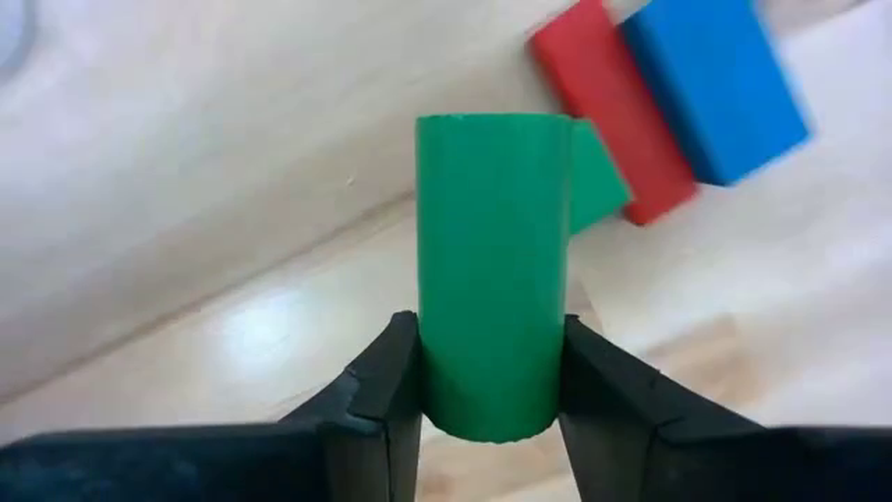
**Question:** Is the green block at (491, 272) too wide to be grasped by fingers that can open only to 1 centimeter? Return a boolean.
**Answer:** true

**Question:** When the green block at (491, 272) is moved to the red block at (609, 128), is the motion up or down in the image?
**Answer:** up

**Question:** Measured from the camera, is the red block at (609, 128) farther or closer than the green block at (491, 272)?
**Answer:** farther

